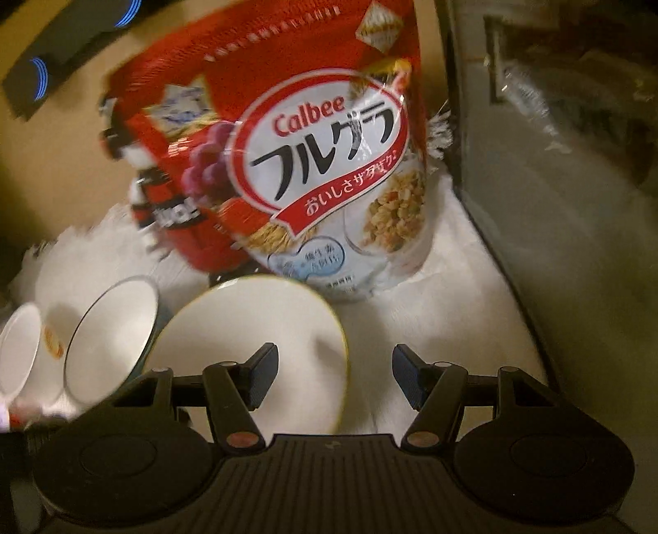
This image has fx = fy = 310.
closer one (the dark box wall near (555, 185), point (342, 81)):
dark box wall near (555, 185)
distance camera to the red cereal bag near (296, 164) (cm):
20
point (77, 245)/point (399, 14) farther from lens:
point (77, 245)
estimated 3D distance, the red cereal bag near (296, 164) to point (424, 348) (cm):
16
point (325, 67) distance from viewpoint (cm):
17
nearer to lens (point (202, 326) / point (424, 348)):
point (202, 326)
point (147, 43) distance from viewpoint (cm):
20
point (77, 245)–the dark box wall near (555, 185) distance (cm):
54
